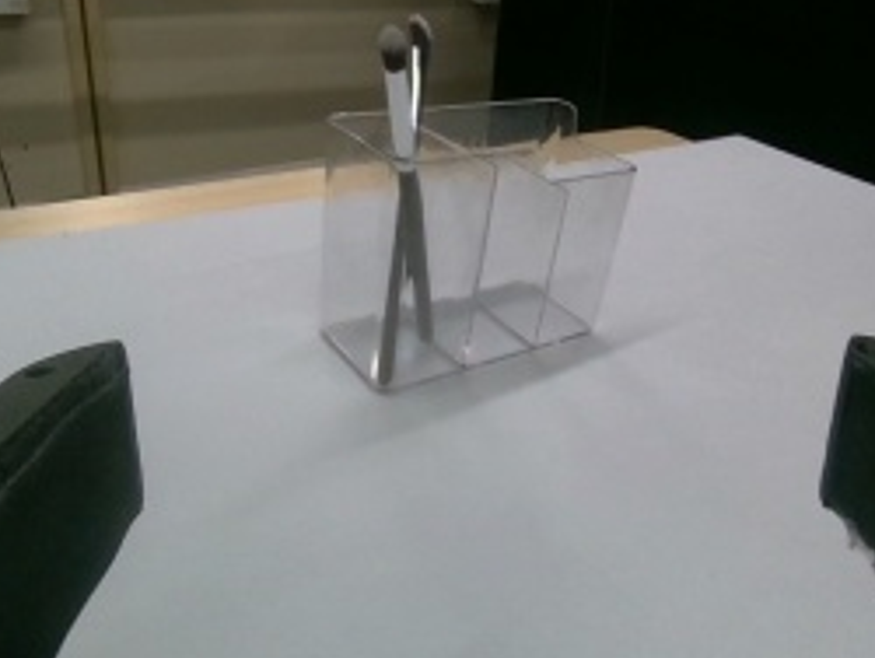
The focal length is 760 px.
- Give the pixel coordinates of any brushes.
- (411, 197)
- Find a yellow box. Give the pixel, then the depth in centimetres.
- I don't see the yellow box anywhere in the frame.
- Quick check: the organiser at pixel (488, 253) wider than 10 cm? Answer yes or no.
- yes
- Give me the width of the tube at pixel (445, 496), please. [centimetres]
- The camera can't see the tube from here.
